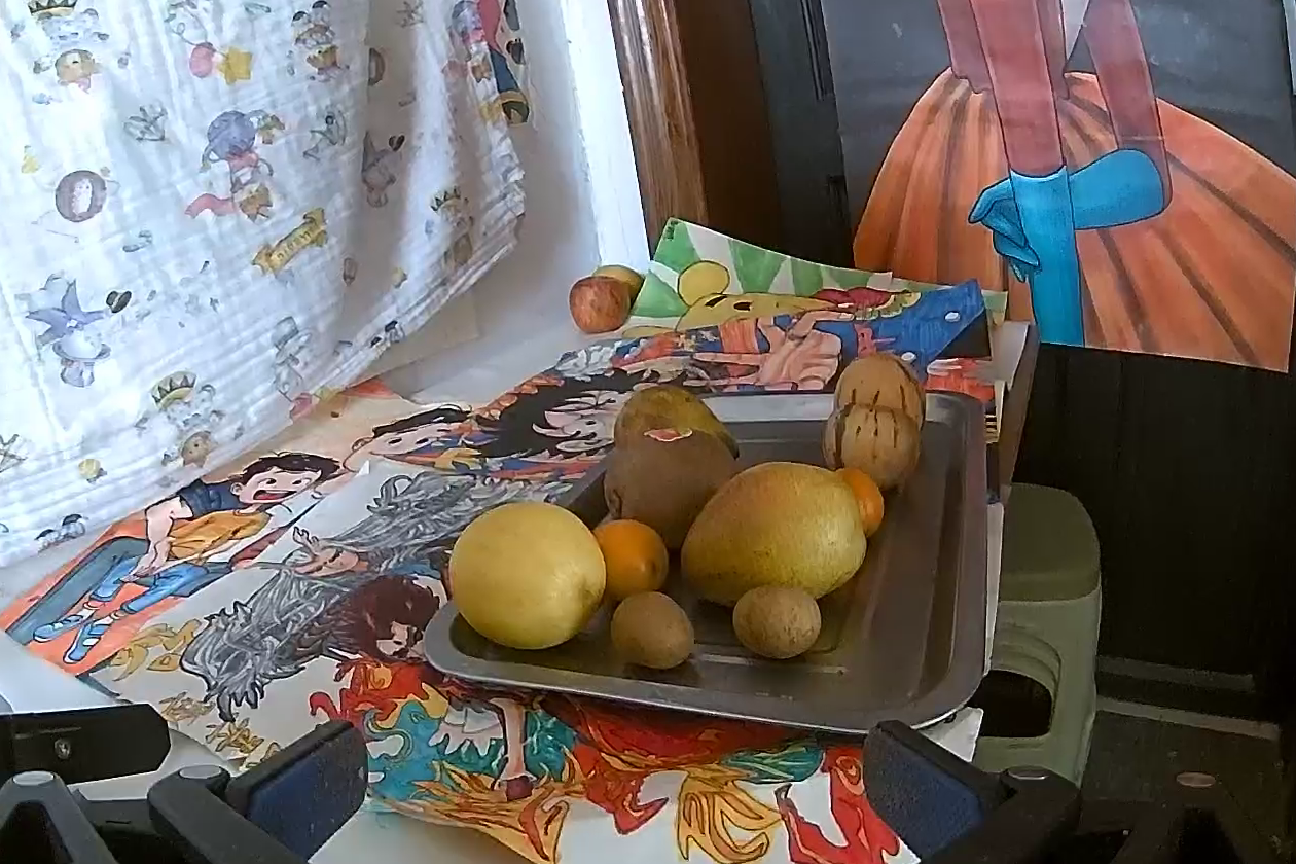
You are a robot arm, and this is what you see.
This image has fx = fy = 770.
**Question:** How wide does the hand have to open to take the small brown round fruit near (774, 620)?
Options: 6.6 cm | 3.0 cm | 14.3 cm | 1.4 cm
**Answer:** 3.0 cm

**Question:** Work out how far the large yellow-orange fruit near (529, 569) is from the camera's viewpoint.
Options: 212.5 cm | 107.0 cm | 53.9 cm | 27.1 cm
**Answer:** 27.1 cm

